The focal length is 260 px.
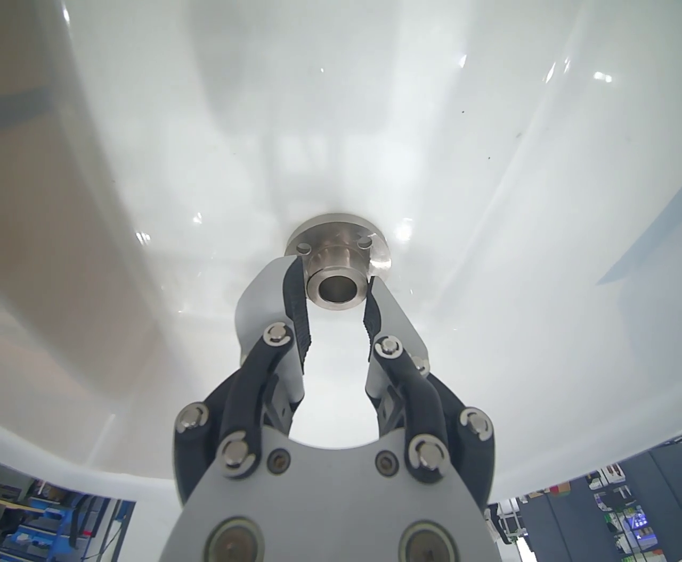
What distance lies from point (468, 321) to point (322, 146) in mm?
147

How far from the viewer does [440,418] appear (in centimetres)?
6.9

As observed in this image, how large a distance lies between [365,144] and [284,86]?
3.6 cm

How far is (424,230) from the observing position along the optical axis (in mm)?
127

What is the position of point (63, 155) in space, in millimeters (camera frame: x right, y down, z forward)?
(-101, -48, 87)

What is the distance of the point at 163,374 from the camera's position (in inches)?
5.88

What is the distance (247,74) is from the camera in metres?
0.084

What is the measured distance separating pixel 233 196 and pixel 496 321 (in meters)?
0.180

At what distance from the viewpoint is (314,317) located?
0.551ft

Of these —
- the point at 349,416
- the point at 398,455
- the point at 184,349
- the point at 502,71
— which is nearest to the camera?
the point at 398,455

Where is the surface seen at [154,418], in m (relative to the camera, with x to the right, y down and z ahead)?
(-0.095, 0.072, 0.130)

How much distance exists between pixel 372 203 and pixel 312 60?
5.7cm

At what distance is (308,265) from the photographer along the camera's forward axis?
0.413 feet

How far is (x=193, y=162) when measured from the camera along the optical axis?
0.339ft

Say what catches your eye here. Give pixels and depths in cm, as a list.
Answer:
- flanged metal bushing (338, 264): 11.8 cm
- white tray (426, 133): 9.7 cm

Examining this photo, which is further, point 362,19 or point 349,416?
point 349,416

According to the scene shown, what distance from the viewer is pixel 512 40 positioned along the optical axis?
7.7 cm

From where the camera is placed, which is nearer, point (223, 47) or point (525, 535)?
point (223, 47)
